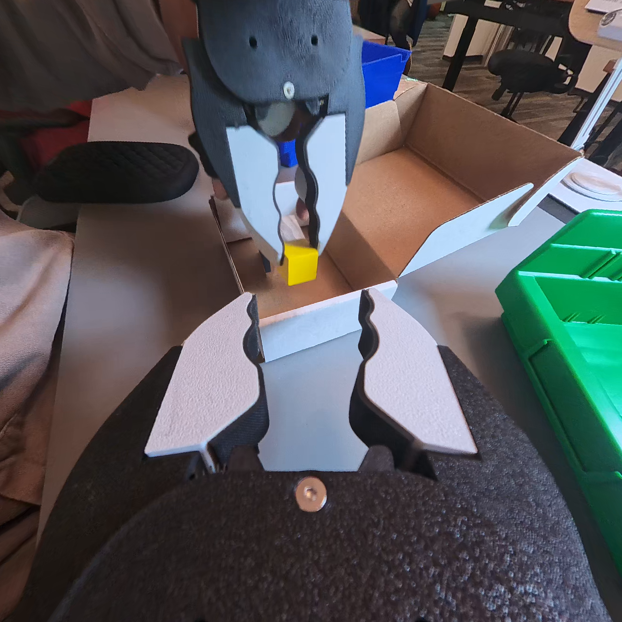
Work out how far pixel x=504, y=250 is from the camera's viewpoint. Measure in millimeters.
About 302 millimeters.
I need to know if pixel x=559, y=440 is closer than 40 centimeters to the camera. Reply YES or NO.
YES.
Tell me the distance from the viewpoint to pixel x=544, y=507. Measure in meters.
About 0.051 meters.
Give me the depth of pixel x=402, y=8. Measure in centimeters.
About 270.3 centimeters.
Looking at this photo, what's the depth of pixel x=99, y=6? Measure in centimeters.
About 16.0 centimeters.
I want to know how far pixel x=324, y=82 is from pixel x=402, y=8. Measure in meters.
About 4.068 meters.
